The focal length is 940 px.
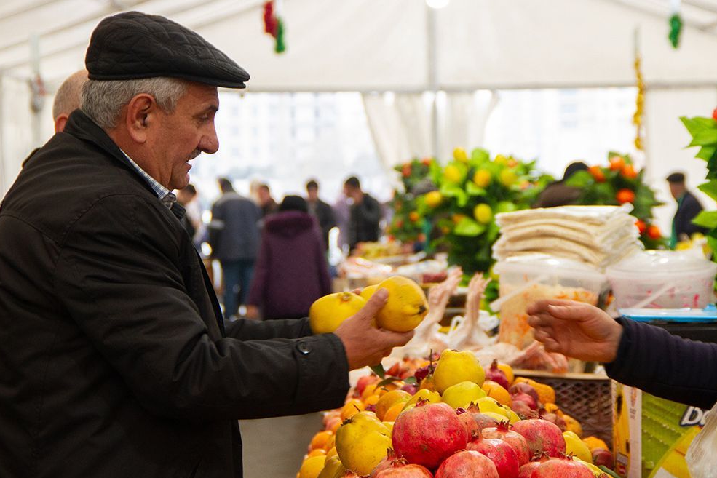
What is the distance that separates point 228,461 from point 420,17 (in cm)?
1466

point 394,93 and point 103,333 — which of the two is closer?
point 103,333

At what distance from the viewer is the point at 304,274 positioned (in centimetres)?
732

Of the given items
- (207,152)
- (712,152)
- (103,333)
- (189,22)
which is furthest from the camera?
(189,22)

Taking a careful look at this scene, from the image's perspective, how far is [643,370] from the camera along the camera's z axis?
1974 mm

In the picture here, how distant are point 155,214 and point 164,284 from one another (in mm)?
114

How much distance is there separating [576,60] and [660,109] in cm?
165

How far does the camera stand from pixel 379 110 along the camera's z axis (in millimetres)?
15896

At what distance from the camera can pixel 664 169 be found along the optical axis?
1564 centimetres

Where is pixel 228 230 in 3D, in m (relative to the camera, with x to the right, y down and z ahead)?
(-1.43, -0.10, 10.39)

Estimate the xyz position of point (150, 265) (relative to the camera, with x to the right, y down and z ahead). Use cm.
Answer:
(-33, 4, 150)

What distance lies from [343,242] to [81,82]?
11.4 meters

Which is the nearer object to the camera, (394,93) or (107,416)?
(107,416)

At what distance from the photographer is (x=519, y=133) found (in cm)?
1616

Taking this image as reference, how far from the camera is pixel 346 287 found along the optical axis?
25.6 ft

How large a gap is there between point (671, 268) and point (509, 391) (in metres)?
0.71

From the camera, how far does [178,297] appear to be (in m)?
1.50

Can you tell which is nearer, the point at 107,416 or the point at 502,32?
the point at 107,416

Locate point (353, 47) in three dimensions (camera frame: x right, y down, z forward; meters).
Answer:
(-0.08, -3.21, 15.68)

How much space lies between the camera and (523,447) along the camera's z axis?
1818 millimetres

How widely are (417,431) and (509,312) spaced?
1.68m

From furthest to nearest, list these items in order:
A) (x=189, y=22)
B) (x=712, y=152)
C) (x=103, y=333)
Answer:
(x=189, y=22), (x=712, y=152), (x=103, y=333)

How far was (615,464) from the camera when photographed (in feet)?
8.44
